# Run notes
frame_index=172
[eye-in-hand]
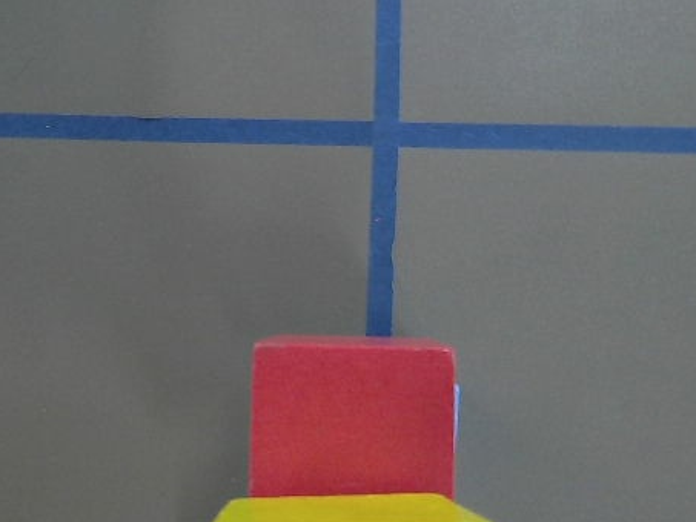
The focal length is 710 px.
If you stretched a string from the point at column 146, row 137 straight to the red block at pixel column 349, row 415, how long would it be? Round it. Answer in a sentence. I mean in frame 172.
A string stretched from the point at column 146, row 137 to the red block at pixel column 349, row 415 would measure 0.16 meters.
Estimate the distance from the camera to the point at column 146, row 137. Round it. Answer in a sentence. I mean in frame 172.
From the lens, the point at column 146, row 137 is about 0.28 meters away.
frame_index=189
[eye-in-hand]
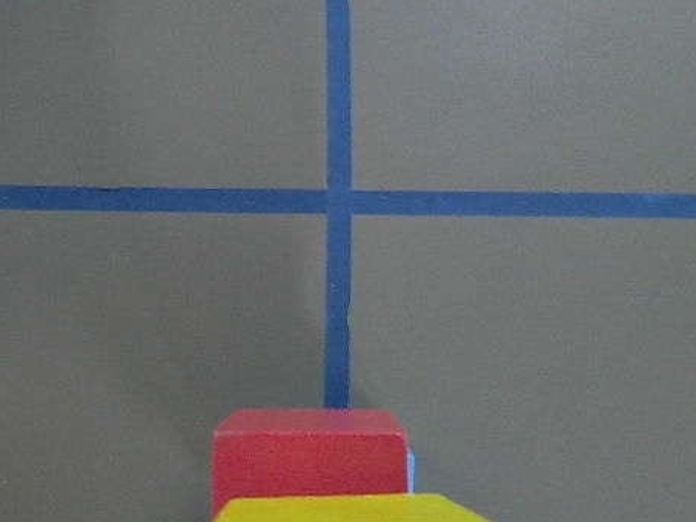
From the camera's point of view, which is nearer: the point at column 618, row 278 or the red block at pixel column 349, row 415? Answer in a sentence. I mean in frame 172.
Between the point at column 618, row 278 and the red block at pixel column 349, row 415, the lens is nearest to the red block at pixel column 349, row 415.
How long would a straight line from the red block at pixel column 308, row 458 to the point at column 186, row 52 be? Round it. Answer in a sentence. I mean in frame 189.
The segment joining the red block at pixel column 308, row 458 and the point at column 186, row 52 has a length of 0.18 meters.
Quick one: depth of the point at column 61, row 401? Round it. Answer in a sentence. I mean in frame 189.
The point at column 61, row 401 lies at roughly 0.28 meters from the camera.
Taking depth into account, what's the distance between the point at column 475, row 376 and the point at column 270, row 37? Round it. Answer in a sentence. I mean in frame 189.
From the point at column 475, row 376 to the point at column 270, row 37 it is 0.16 meters.
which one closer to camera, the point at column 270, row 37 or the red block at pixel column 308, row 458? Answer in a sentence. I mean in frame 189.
Measured from the camera, the closer of the point at column 270, row 37 and the red block at pixel column 308, row 458 is the red block at pixel column 308, row 458.
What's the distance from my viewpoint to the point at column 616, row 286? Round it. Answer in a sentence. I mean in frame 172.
In camera coordinates, the point at column 616, row 286 has a depth of 0.28 meters.
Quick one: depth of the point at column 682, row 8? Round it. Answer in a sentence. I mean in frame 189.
From the lens, the point at column 682, row 8 is about 0.30 meters away.
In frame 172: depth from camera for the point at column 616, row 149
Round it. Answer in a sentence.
The camera is separated from the point at column 616, row 149 by 0.28 meters.
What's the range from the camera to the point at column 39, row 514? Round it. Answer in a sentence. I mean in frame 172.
Looking through the camera, the point at column 39, row 514 is about 0.27 meters away.
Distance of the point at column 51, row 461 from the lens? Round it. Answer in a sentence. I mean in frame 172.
The point at column 51, row 461 lies at roughly 0.27 meters from the camera.
